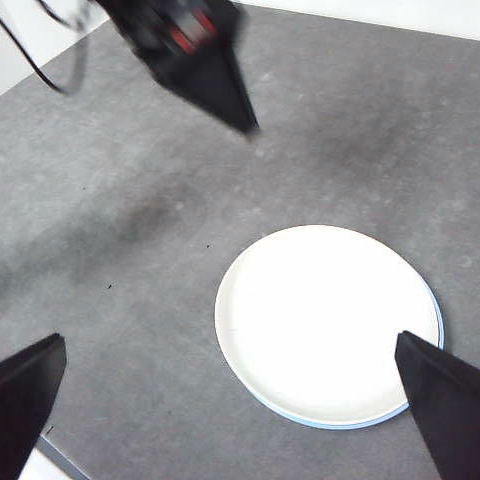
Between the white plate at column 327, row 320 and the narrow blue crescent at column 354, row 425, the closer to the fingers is the narrow blue crescent.
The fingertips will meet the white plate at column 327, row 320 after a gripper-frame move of 0.096 m right, 0.165 m down and 0.282 m forward.
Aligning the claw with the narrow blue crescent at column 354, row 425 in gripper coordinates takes 0.101 m right and 0.205 m down.
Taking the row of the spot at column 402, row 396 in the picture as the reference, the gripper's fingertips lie above it.
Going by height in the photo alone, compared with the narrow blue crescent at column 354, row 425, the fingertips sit higher.
